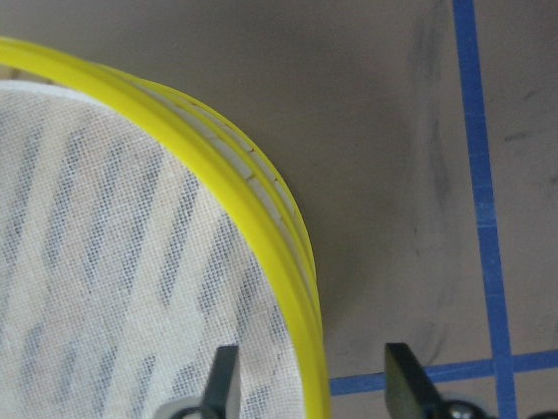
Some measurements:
- depth of the point at (370, 43)
- About 22.4 centimeters from the camera.
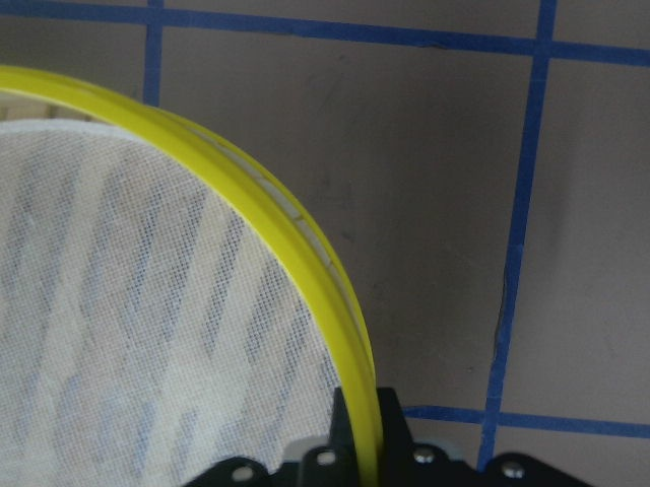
- depth of the point at (595, 417)
- About 31.4 centimeters from the camera.
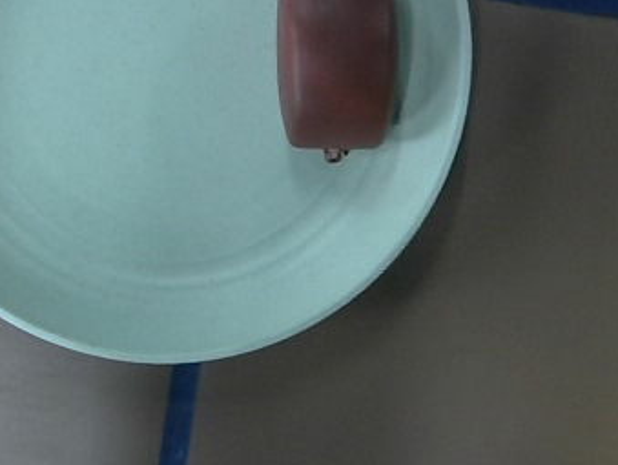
- depth of the point at (155, 330)
- About 27.8 centimeters from the camera.
